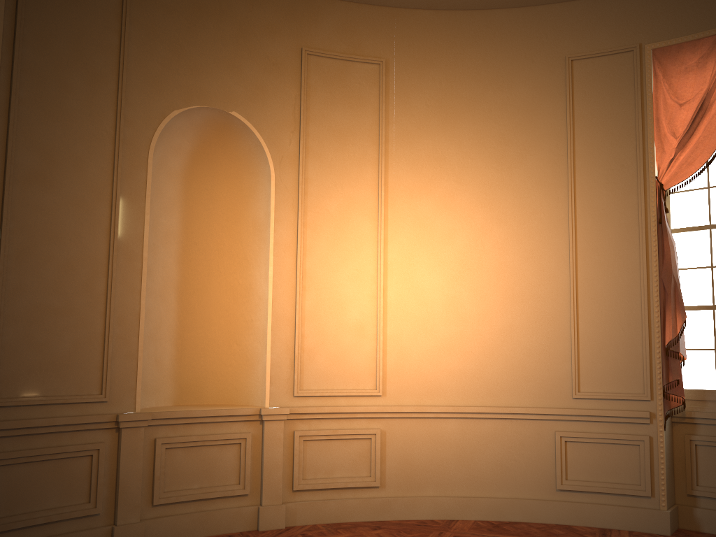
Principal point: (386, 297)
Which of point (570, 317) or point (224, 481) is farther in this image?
point (570, 317)

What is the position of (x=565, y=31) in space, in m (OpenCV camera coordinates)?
(1.49, -2.22, 5.19)

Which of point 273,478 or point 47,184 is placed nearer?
point 47,184

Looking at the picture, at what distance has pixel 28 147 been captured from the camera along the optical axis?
12.4 feet

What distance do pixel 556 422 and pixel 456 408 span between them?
787 mm

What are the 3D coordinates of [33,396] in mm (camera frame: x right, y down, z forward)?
(-2130, 601, 3738)

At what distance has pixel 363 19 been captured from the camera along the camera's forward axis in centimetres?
525

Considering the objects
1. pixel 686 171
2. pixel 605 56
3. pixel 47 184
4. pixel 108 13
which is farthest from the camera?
pixel 605 56

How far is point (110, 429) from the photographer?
13.4 ft

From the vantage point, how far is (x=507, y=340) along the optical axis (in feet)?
16.5

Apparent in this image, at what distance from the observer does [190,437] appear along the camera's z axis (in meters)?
4.38

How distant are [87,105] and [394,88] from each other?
240 centimetres

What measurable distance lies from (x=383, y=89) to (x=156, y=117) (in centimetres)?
185

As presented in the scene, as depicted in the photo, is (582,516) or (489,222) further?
(489,222)

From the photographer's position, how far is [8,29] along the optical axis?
372cm

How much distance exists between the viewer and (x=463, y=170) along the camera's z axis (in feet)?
17.1

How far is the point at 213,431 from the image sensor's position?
14.8 feet

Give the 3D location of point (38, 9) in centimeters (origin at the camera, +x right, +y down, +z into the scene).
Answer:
(-218, -180, 388)

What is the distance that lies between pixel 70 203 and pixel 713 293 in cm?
461

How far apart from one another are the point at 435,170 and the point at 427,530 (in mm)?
2863

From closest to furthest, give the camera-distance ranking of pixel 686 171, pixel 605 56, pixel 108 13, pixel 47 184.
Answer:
pixel 47 184 < pixel 108 13 < pixel 686 171 < pixel 605 56

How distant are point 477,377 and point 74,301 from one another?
118 inches

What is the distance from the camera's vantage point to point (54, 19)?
3.95m
